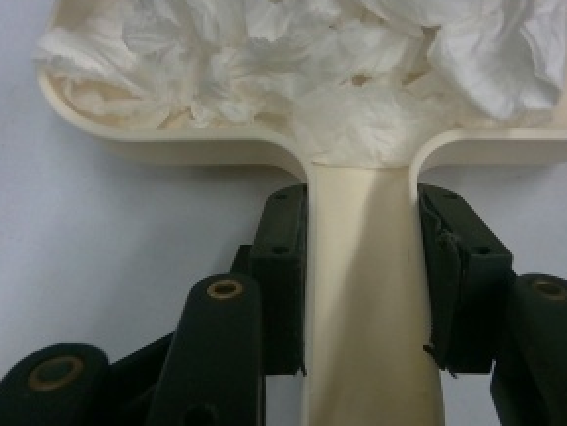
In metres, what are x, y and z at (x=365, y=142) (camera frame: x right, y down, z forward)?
(0.020, -0.017, 0.101)

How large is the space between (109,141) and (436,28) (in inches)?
3.36

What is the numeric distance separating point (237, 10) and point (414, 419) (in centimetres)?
10.5

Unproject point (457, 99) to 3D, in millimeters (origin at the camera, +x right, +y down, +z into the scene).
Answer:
(42, -28, 100)

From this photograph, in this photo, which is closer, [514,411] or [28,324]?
[514,411]

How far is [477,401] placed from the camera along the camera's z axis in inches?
4.48

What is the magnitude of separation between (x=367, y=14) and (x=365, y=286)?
0.071 meters

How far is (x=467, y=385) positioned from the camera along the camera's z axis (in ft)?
0.373

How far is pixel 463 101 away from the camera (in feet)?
0.325

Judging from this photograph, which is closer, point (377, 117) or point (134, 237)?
point (377, 117)

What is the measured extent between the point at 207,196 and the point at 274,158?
1.74 inches

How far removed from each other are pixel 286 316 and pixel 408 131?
2.16 inches

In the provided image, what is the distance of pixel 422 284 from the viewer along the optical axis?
0.086 meters

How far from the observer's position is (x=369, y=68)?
0.107m

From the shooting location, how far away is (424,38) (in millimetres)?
109

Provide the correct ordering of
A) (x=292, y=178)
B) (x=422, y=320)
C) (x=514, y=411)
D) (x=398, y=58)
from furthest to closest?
(x=292, y=178) > (x=398, y=58) > (x=422, y=320) > (x=514, y=411)

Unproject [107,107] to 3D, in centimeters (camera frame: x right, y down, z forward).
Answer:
(-4.3, -2.6, 11.0)

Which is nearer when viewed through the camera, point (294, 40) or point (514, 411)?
point (514, 411)

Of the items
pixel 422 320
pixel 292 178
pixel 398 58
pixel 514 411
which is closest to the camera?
pixel 514 411

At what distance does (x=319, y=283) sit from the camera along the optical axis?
9.4cm

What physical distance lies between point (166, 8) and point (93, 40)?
0.069ft

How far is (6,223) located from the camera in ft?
0.461

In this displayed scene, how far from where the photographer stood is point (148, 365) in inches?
2.71
